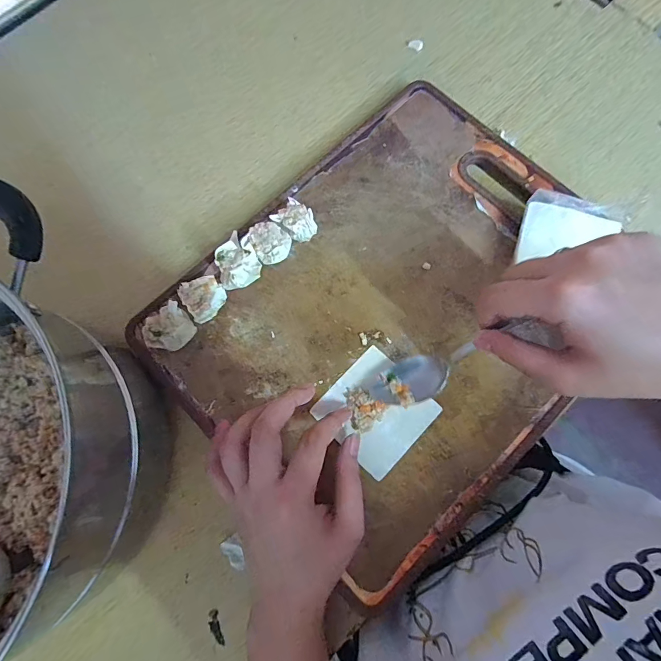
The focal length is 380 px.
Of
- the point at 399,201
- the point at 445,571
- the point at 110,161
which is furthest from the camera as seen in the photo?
the point at 110,161

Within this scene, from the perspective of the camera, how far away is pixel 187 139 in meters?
0.391

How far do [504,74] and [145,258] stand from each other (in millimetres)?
409

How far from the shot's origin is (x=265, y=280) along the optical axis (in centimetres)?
33.5

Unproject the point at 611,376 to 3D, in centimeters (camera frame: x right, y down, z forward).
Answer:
(14.3, 2.4, 19.5)

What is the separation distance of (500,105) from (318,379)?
33.8cm

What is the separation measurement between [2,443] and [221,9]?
0.467m

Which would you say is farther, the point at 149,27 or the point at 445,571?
the point at 149,27

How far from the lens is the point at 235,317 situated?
32.8 cm

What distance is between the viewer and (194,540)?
0.305m

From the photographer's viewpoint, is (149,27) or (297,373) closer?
(297,373)

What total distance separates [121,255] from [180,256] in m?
0.052

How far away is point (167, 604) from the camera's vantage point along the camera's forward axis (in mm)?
291

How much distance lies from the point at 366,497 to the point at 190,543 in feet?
0.481

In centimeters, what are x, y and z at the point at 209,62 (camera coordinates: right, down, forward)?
(-12.9, -28.7, 40.8)

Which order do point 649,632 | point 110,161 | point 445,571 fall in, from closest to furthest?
point 649,632, point 445,571, point 110,161

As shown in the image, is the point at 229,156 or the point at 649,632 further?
the point at 229,156

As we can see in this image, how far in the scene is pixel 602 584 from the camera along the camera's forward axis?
0.190 metres

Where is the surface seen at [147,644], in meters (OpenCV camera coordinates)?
(-0.137, 0.235, 0.286)

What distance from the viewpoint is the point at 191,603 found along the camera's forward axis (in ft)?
0.961

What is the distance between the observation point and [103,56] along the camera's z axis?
0.418 meters

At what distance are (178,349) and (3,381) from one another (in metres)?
0.126

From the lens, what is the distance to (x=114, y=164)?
38.5 centimetres
